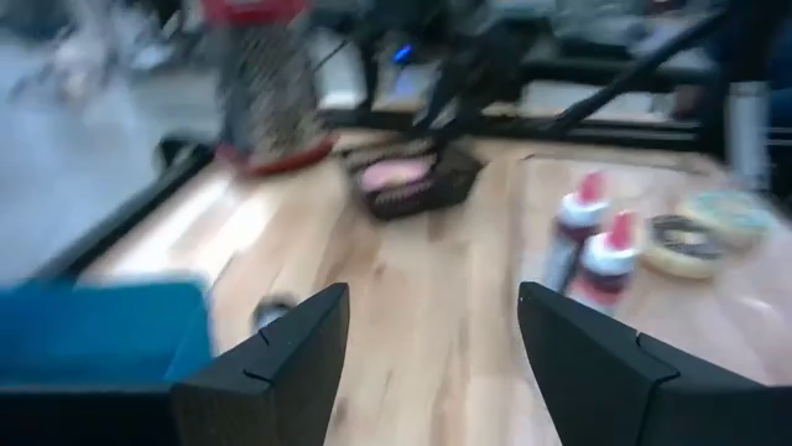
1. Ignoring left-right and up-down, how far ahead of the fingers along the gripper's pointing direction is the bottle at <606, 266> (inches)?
5 inches.
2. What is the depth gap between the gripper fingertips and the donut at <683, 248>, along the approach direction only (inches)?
10 inches.
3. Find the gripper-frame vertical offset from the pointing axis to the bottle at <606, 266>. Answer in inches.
Down 2 inches.
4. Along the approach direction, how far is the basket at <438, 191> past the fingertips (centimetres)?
34 centimetres.
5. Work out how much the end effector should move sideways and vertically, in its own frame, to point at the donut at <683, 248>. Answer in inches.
Right 10 inches, down 4 inches.
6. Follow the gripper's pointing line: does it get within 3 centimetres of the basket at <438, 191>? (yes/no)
No.
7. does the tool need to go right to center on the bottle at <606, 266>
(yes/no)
Yes.
